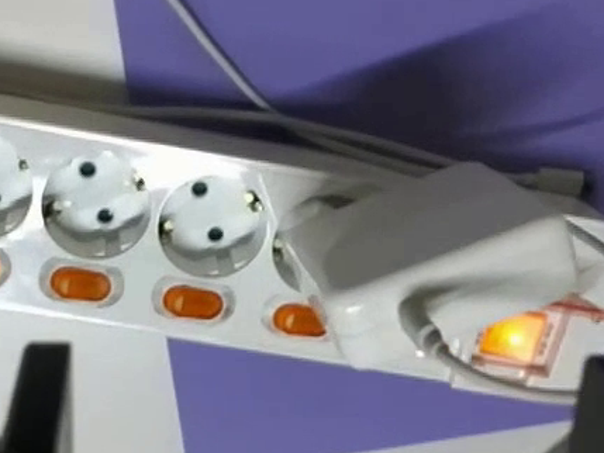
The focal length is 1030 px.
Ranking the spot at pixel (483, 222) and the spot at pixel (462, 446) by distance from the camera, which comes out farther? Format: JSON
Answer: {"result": "spot at pixel (462, 446)"}
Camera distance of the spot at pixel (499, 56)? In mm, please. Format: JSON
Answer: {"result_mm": 411}
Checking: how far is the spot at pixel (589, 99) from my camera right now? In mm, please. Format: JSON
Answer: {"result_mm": 423}
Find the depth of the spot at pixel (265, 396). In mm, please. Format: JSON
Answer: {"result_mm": 443}
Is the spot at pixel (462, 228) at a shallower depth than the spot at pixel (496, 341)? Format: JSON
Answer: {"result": true}
